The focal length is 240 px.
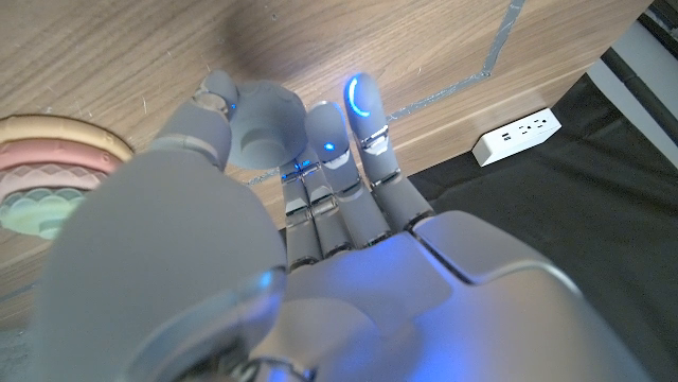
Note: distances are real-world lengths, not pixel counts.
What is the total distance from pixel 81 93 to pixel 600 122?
0.78 metres

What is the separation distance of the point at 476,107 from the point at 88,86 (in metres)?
0.48

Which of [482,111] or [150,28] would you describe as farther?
[482,111]

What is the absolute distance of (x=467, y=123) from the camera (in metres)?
0.43

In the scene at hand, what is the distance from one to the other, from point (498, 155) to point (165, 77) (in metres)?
0.58

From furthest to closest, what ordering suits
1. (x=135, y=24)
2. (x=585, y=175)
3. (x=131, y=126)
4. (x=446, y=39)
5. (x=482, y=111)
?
(x=585, y=175), (x=482, y=111), (x=446, y=39), (x=131, y=126), (x=135, y=24)

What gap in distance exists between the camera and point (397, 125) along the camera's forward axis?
368mm

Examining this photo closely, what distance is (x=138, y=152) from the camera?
252 millimetres

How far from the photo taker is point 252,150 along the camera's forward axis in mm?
135

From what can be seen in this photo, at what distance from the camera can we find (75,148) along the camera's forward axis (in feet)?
0.64

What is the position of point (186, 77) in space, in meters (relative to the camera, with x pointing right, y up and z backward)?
(-0.125, 0.092, -0.201)

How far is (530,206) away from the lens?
1.626 ft

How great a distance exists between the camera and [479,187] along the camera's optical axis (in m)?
0.54

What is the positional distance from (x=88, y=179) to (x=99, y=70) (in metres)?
0.08

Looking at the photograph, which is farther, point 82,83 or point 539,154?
point 539,154

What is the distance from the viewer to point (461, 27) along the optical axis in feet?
0.80

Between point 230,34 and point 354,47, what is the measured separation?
109 mm

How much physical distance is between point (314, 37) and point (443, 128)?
30.6 cm

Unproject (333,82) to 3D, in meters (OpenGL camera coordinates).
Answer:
(-0.001, 0.112, -0.253)

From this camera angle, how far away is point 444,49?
261 millimetres

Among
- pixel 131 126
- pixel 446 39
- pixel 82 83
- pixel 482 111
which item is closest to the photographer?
pixel 82 83

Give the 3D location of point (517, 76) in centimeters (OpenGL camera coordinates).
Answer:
(27.5, 16.5, -35.5)

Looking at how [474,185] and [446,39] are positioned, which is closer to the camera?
[446,39]
